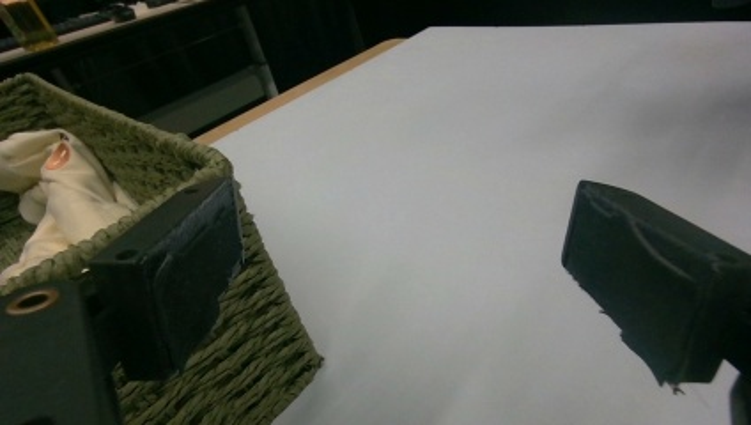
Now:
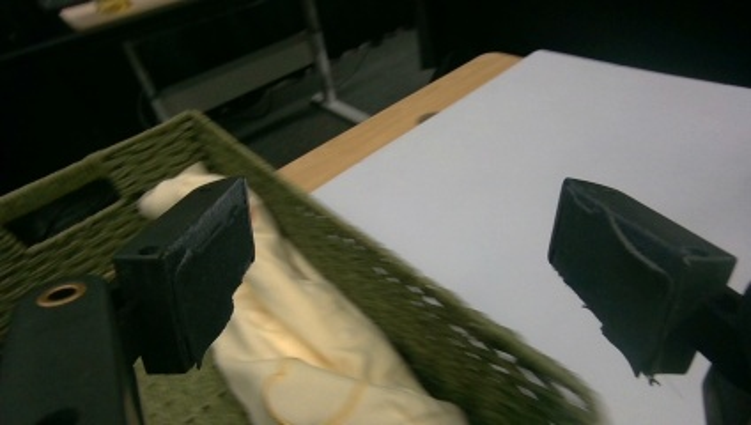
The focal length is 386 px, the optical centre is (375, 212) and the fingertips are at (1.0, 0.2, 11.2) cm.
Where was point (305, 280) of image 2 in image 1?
[109, 203]
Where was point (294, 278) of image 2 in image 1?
[95, 201]
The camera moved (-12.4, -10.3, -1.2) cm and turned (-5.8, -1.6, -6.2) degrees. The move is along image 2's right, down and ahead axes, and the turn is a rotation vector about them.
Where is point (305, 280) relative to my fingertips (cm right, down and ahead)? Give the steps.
Same point in image 1: (109, 203)
Lens distortion: small
Without the rotation = (109, 203) rotated by (5.8, 1.6, 6.2) degrees = (126, 136)
Parallax in x = 126 - 305 = -179 px
Pixels from centre = 126 - 375 = -249 px
Depth = (focal length * move right - pixels from centre * move ahead) / parallax = (386 * (-12.4) - (-249) * (-1.2)) / (-179) = (-4786.4 - 298.8) / (-179) = -5085.2 / (-179) = 28.4 cm
Right of the camera = (x - centre x) * depth / focal length = (305 - 375) * 28.4 / 386 = -5.2 cm
Down from the camera = (y - centre y) * depth / focal length = (280 - 212) * 28.4 / 386 = 5.0 cm
From the fingertips = (right, down, depth) - fingertips = (-5.2, 5.0, 28.4) - (1.0, 0.2, 11.2) = (-6.2, 4.8, 17.2) cm
Is that point where the fingertips would close? no
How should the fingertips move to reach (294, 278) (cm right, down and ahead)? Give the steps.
Same point in image 1: (95, 201)
Lens distortion: small
Without the rotation = (95, 201) rotated by (5.8, 1.6, 6.2) degrees = (113, 133)
Parallax in x = 113 - 294 = -181 px
Pixels from centre = 113 - 375 = -262 px
Depth = (focal length * move right - pixels from centre * move ahead) / parallax = (386 * (-12.4) - (-262) * (-1.2)) / (-181) = (-4786.4 - 314.4) / (-181) = -5100.8 / (-181) = 28.2 cm
Right of the camera = (x - centre x) * depth / focal length = (294 - 375) * 28.2 / 386 = -5.9 cm
Down from the camera = (y - centre y) * depth / focal length = (278 - 212) * 28.2 / 386 = 4.8 cm
From the fingertips = (right, down, depth) - fingertips = (-5.9, 4.8, 28.2) - (1.0, 0.2, 11.2) = (-6.9, 4.6, 17.0) cm
Is that point where the fingertips would close? no
